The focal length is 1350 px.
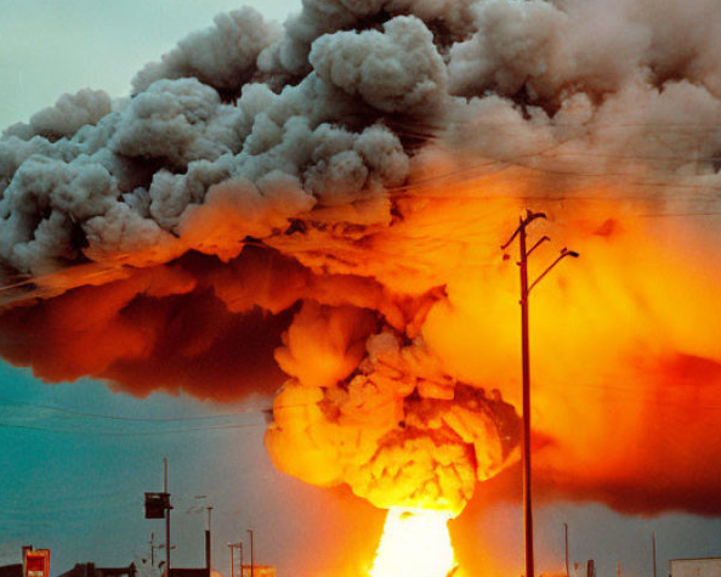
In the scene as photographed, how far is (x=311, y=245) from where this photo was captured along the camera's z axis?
1817 inches

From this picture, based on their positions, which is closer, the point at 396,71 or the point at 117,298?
the point at 396,71

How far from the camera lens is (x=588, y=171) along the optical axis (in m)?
43.9

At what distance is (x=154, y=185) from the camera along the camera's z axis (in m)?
44.8

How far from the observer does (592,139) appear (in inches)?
1717

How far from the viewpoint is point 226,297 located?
171 ft

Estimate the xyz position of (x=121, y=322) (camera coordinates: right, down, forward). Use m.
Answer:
(-9.51, 1.35, 53.22)

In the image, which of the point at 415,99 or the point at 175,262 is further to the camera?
the point at 175,262

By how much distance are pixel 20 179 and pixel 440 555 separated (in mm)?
21411

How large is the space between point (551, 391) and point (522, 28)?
1413cm

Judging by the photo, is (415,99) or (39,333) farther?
(39,333)

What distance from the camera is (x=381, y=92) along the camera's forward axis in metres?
42.6

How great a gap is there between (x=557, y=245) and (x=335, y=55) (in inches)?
389

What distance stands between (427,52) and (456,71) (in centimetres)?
208

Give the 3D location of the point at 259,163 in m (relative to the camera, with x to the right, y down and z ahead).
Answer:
(-3.30, -4.07, 43.85)

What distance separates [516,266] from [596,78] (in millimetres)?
6667

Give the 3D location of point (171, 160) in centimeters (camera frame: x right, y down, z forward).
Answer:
(-654, -442, 4647)

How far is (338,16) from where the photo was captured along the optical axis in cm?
4636

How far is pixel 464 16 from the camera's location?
153 ft

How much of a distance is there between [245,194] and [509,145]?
8.59 meters

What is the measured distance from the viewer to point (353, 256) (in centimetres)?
4704
